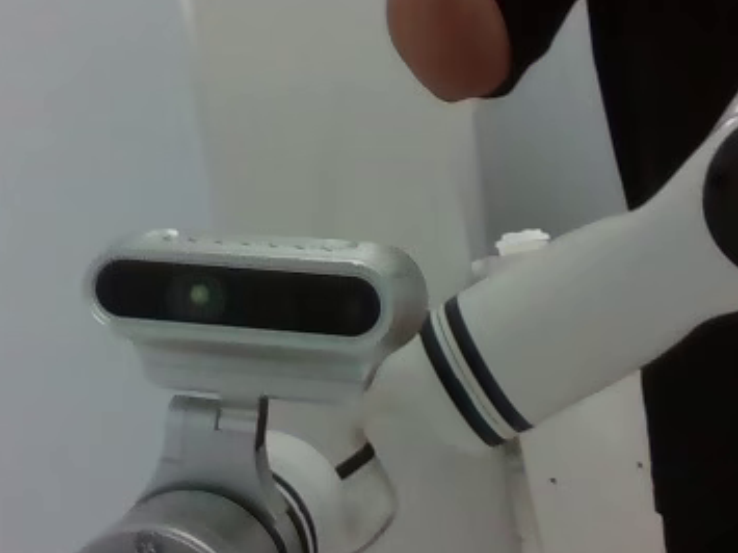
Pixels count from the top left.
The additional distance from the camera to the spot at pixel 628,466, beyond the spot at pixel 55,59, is 1.169 meters.
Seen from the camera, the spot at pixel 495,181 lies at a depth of 2.640 meters.
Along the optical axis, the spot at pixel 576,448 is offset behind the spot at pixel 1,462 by 1.193 meters.
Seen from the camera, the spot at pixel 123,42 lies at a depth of 0.758 meters.
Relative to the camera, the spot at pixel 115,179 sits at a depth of 0.753 meters.
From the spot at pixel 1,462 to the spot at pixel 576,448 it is 1.313 meters.
